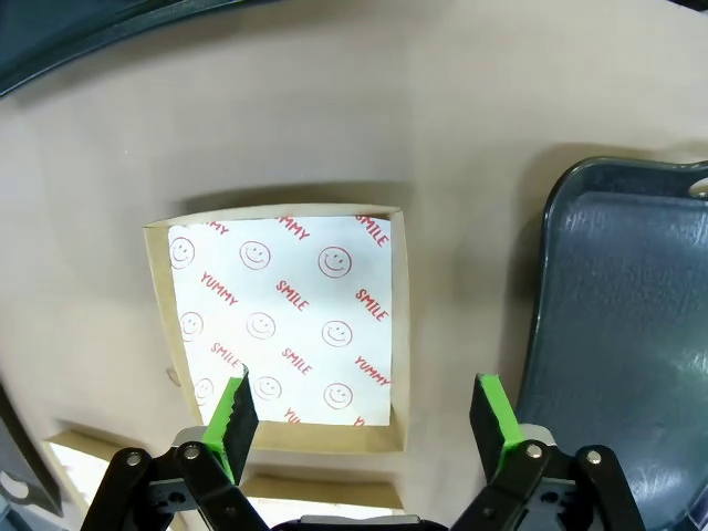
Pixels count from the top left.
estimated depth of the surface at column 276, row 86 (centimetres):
18.2
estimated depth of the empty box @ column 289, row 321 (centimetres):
22.5
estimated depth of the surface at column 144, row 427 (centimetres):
27.7
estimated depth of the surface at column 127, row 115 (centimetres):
19.1
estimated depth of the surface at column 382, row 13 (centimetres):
16.4
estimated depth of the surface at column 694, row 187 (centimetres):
17.1
